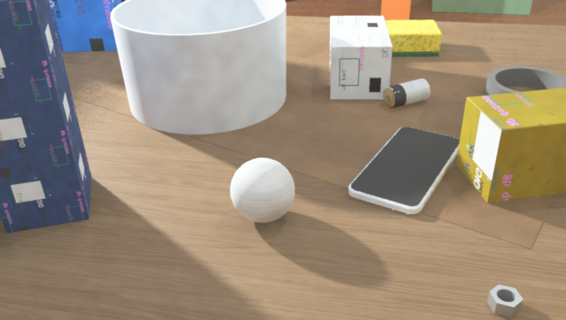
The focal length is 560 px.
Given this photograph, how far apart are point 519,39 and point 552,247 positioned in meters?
0.51

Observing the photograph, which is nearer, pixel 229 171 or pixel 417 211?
pixel 417 211

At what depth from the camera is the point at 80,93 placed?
732 mm

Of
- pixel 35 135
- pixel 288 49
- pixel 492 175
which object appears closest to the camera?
pixel 35 135

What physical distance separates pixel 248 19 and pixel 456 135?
312 millimetres

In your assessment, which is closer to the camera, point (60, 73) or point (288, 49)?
point (60, 73)

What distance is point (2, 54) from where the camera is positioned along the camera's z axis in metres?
0.41

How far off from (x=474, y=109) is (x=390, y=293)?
0.20 meters

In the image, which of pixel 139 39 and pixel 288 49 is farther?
pixel 288 49

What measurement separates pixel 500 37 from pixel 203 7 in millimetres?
460

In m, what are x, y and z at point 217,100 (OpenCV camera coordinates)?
(-0.070, -0.064, 0.607)

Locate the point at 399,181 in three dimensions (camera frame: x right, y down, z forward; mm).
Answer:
(108, 19, 520)

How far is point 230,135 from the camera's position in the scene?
62.3 cm

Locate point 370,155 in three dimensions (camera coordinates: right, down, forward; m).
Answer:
(0.089, -0.004, 0.576)

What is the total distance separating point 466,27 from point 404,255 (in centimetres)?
59.0

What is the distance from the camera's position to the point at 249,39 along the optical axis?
589 millimetres

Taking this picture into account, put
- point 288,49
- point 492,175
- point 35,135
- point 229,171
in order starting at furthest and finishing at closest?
point 288,49
point 229,171
point 492,175
point 35,135

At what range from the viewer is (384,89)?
2.193 feet

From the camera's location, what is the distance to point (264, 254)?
45.0 centimetres

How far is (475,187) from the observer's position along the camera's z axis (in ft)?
1.70

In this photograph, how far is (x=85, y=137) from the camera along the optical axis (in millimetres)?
629

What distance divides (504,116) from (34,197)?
0.41 metres

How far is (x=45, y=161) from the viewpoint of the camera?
1.505ft
